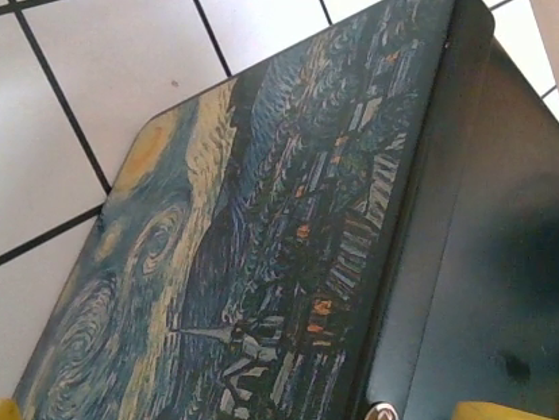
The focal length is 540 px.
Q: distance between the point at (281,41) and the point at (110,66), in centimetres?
12.1 centimetres.
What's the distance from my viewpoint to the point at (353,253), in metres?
0.113 metres.
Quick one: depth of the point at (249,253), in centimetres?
13.9 centimetres.
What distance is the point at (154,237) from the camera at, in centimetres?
18.7 centimetres.
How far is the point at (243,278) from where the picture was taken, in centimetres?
13.5 centimetres.
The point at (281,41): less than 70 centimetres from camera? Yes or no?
Yes.
